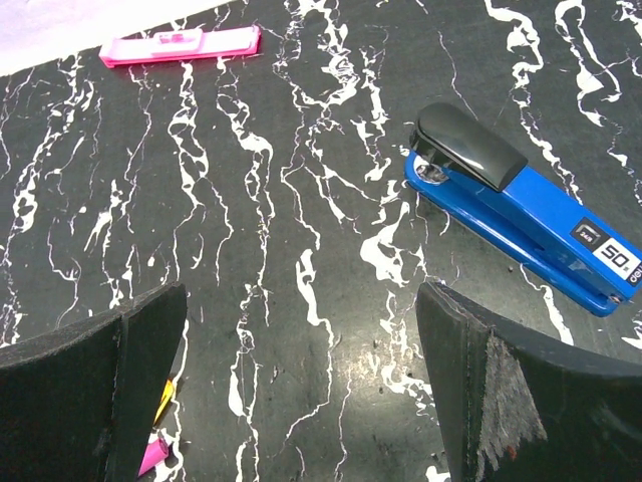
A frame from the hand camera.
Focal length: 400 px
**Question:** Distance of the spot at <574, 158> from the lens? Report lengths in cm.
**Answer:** 25.5 cm

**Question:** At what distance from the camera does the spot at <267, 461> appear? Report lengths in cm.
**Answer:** 23.2 cm

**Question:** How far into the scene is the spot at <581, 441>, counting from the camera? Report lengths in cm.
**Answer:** 6.1 cm

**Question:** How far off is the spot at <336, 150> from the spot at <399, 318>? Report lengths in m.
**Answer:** 0.133 m

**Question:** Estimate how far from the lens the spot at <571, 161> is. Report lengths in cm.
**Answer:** 25.4 cm

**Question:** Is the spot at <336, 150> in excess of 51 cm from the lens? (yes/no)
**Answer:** No

